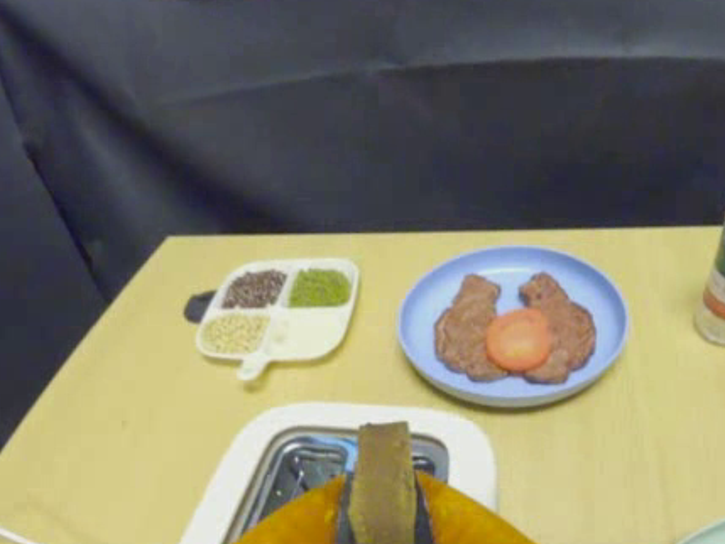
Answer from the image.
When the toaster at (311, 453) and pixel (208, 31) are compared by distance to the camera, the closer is the toaster at (311, 453).
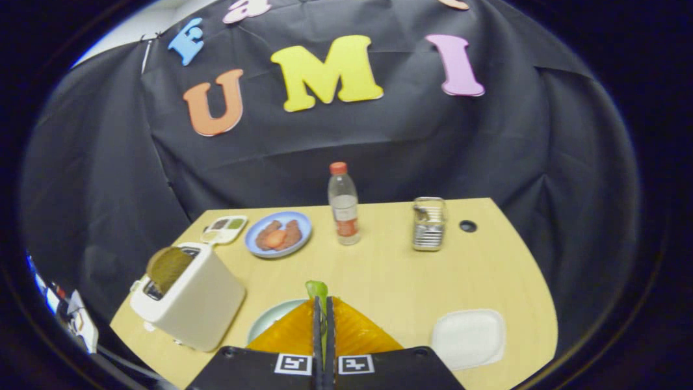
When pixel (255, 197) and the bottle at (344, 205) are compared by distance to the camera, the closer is the bottle at (344, 205).
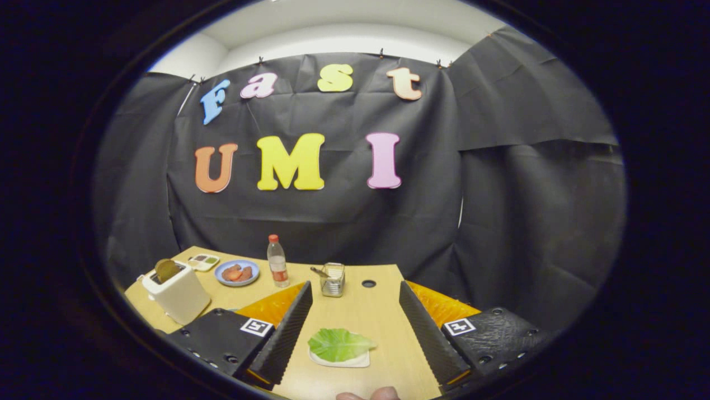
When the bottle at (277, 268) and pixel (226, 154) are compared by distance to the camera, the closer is the bottle at (277, 268).
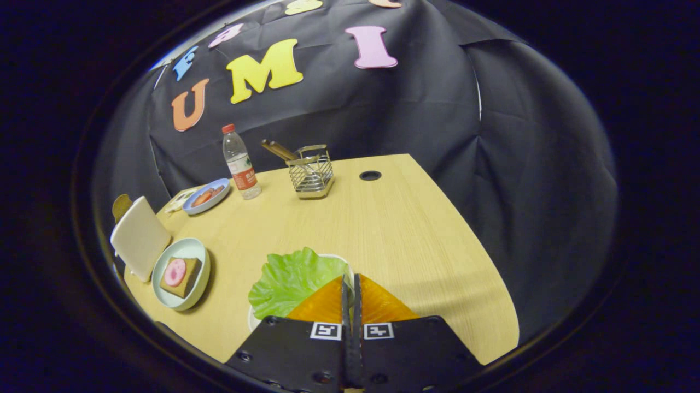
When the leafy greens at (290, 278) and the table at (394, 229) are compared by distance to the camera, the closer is the leafy greens.
